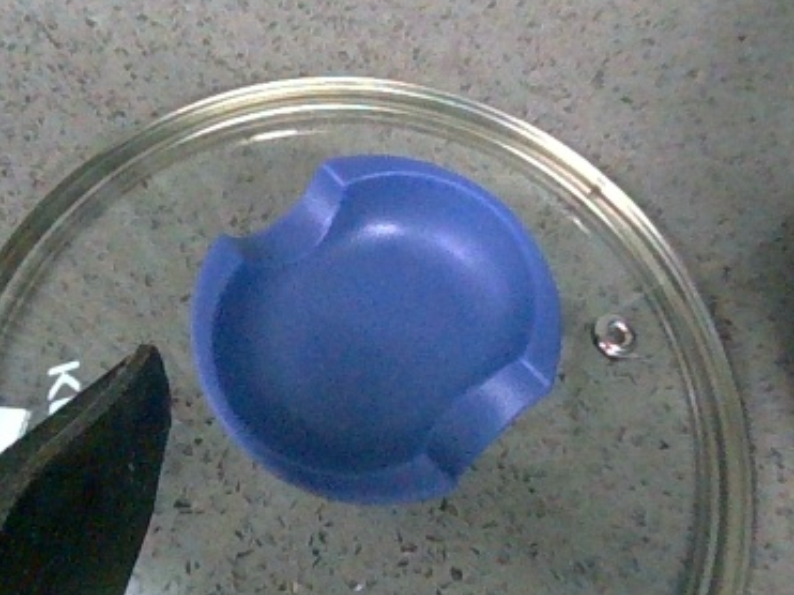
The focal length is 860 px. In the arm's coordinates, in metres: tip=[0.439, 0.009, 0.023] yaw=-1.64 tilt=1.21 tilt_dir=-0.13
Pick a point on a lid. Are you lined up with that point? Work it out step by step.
Lid: pixel (581, 566)
Spot straight below the gripper: (445, 475)
Gap right in the picture ≈ 0.040 m
Gap up in the picture ≈ 0.005 m (measured in the arm's xy plane; from this camera angle, the point appears below the landing spot)
Picture right, in the arm's axes = (cos(yaw), sin(yaw)) = (cos(-1.64), sin(-1.64)) = (-0.069, -0.998)
Picture up, in the arm's axes = (-sin(yaw), cos(yaw)) = (0.998, -0.069)
Move = gap right × picture right + gap up × picture up = 0.040 × (-0.069, -0.998) + 0.005 × (0.998, -0.069) = (0.002, -0.040) m
Target = tip + move = (0.439, 0.009) + (0.002, -0.040) = (0.441, -0.031) m
Length of the move = √(0.002² + (-0.040)²) = 0.040 m
Lined up (within 0.02 m)? 0.040 ≥ 0.02, so no
